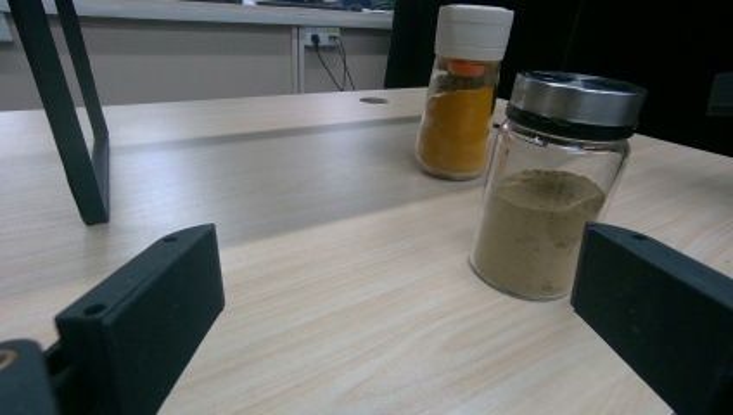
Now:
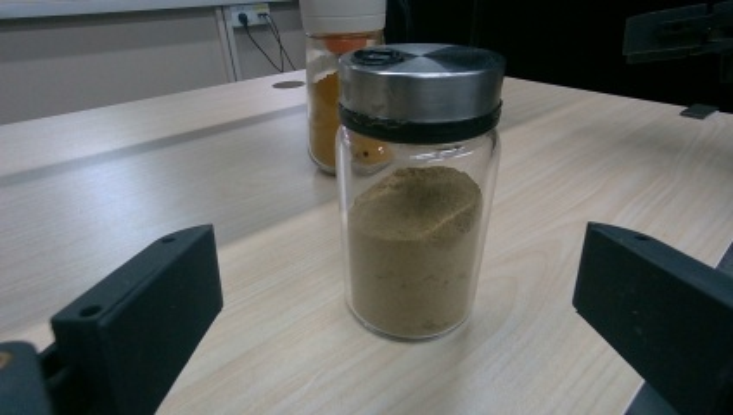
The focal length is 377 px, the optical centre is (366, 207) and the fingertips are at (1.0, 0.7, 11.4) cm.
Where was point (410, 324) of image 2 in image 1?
[533, 283]
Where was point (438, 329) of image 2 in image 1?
[552, 292]
